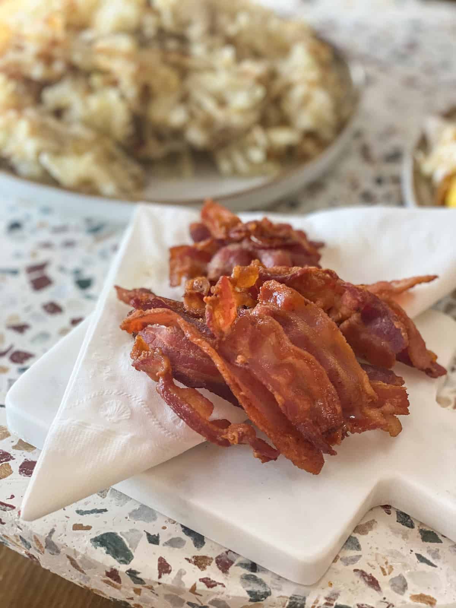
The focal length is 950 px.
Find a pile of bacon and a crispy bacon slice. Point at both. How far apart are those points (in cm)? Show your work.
Pile of bacon: pixel (274, 340), depth ≈ 45.4 cm
Crispy bacon slice: pixel (353, 315), depth ≈ 49.3 cm
Gap across the image ≈ 4.4 cm
Depth gap = 49.3 - 45.4 = 3.9 cm
Total distance = √(gap across the image² + depth gap²) = √(4.4² + 3.9²) = 5.9 cm
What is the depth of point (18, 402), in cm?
47.6
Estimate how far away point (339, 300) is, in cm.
49.6
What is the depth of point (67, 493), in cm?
42.8
